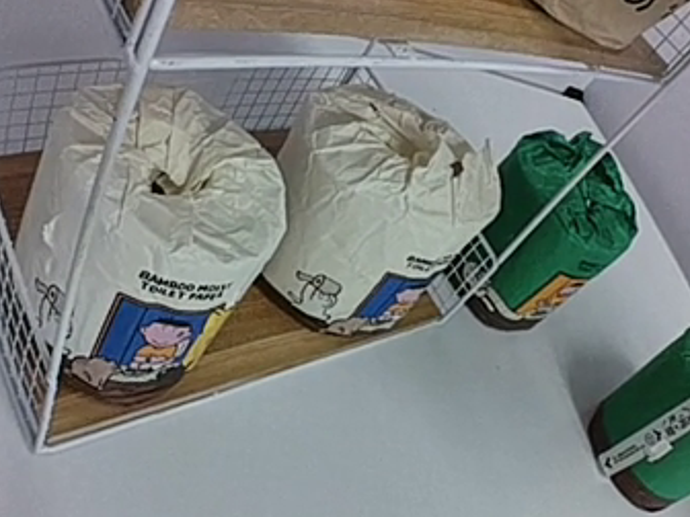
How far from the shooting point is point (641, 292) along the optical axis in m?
0.69

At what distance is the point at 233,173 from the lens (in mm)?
319

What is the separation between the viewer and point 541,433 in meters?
0.49

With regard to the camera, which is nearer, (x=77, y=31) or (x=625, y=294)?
(x=77, y=31)

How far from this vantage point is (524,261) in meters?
0.49

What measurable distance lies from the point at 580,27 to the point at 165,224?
0.20m

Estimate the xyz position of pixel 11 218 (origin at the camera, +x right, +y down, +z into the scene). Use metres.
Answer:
(-0.197, -0.027, 0.384)

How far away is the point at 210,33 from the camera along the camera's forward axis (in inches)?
7.24

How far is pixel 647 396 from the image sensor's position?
474mm

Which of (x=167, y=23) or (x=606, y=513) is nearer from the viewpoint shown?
(x=167, y=23)

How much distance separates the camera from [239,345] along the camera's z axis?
1.333ft

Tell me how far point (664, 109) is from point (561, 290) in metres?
0.47

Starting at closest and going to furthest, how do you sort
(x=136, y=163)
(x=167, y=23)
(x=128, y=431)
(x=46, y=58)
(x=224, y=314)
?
(x=167, y=23) < (x=136, y=163) < (x=224, y=314) < (x=128, y=431) < (x=46, y=58)

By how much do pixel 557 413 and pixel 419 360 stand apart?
12.6cm

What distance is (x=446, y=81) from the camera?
752 mm

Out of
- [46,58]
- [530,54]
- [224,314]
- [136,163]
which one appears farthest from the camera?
[46,58]

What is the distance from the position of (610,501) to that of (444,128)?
30.7 centimetres

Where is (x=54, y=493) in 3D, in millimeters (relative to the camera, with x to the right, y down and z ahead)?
(-147, 113, 315)

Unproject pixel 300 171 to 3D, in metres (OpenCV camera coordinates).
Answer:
(-0.024, -0.047, 0.378)

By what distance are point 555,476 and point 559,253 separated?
0.16 m

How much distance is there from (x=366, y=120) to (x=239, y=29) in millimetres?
208

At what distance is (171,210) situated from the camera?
11.10 inches

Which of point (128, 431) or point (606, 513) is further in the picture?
point (606, 513)
